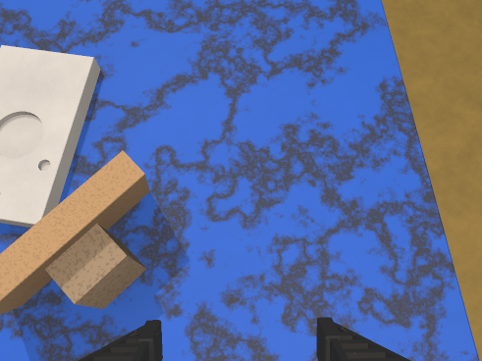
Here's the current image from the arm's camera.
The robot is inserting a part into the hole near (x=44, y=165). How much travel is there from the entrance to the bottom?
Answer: approx. 0.5 centimetres
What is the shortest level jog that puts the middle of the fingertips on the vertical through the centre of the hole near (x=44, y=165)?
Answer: approx. 20.6 centimetres
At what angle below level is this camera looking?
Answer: approx. 70 deg
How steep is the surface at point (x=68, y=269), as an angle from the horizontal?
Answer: approx. 0 deg
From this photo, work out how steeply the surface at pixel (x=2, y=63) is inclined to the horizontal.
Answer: approx. 0 deg
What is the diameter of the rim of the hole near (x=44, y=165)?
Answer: approx. 1.0 centimetres
